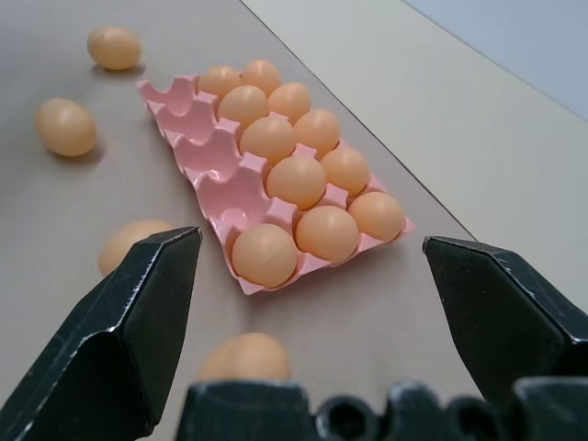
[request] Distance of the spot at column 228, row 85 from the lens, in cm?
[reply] 32.2 cm
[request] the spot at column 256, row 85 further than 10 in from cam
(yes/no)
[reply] yes
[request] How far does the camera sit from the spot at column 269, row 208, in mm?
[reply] 248 mm
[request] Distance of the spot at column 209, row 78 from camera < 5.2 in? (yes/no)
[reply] no
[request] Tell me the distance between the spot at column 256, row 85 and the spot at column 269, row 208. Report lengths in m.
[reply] 0.158 m
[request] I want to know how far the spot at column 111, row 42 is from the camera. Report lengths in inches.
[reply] 13.5 in
